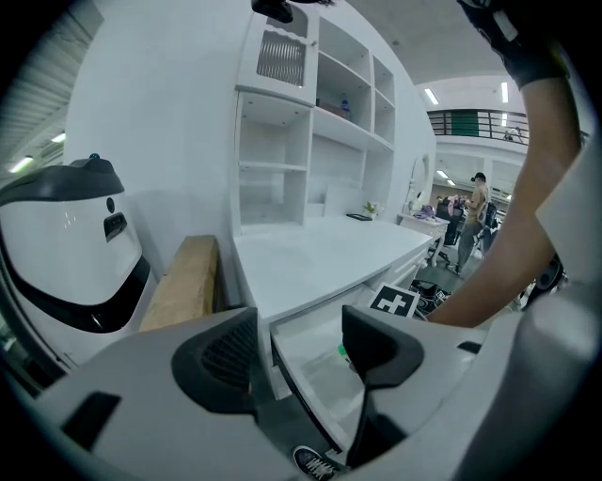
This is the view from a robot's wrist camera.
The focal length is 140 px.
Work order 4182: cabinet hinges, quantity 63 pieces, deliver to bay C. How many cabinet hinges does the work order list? 63 pieces
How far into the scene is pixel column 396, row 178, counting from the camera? 1268 millimetres
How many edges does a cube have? 12 edges
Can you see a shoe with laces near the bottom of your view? Yes, a dark shoe with white laces is visible there.
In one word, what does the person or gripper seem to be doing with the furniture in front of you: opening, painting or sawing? Opening
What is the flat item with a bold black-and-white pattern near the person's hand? It is a printed square marker.
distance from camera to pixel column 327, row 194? 900 millimetres
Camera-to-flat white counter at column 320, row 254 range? 406 millimetres
